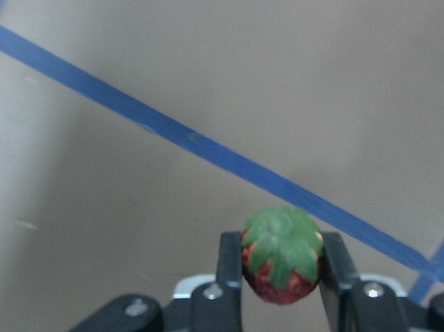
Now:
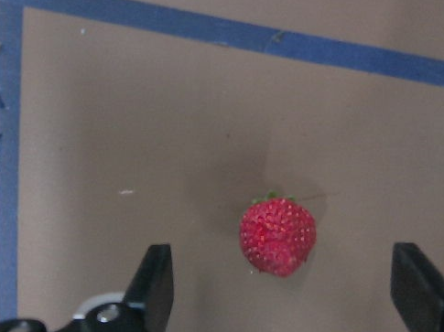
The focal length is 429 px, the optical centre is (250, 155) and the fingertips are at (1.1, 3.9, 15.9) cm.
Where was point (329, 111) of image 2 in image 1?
[220, 207]
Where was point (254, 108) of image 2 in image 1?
[159, 186]
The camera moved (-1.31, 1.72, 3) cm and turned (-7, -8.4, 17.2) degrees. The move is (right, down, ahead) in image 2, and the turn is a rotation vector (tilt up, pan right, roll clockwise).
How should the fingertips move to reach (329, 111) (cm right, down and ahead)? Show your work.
Same point in image 1: (220, 207)
Lens distortion: small
Corrected for the turn = (220, 207) rotated by (7, 8.4, -17.2) degrees = (291, 152)
Disparity in y = 152 - 111 = 41 px
Pixels from centre = 152 - 155 = -3 px
Depth = (focal length × move down - pixels from centre × move ahead) / disparity = (429 × 1.72 - (-3) × 3) / 41 = (737.88 - (-9)) / 41 = 746.88 / 41 = 18.2 cm
Right of the camera = (x - centre x) × depth / focal length = (329 - 250) × 18.2 / 429 = 3.4 cm
Down from the camera = (y - centre y) × depth / focal length = (111 - 155) × 18.2 / 429 = -1.9 cm
Offset = (right, down, depth) - fingertips = (3.4, -1.9, 18.2) - (1.1, 3.9, 15.9) = (2.3, -5.8, 2.3) cm
Between the fingers? no
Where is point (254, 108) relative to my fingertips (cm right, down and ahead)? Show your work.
Same point in image 1: (159, 186)
Lens distortion: small
Corrected for the turn = (159, 186) rotated by (7, 8.4, -17.2) degrees = (228, 150)
Disparity in y = 150 - 108 = 42 px
Pixels from centre = 150 - 155 = -5 px
Depth = (focal length × move down - pixels from centre × move ahead) / disparity = (429 × 1.72 - (-5) × 3) / 42 = (737.88 - (-15)) / 42 = 752.88 / 42 = 17.9 cm
Right of the camera = (x - centre x) × depth / focal length = (254 - 250) × 17.9 / 429 = 0.2 cm
Down from the camera = (y - centre y) × depth / focal length = (108 - 155) × 17.9 / 429 = -2.0 cm
Offset = (right, down, depth) - fingertips = (0.2, -2.0, 17.9) - (1.1, 3.9, 15.9) = (-0.9, -5.9, 2.0) cm
Between the fingers? no
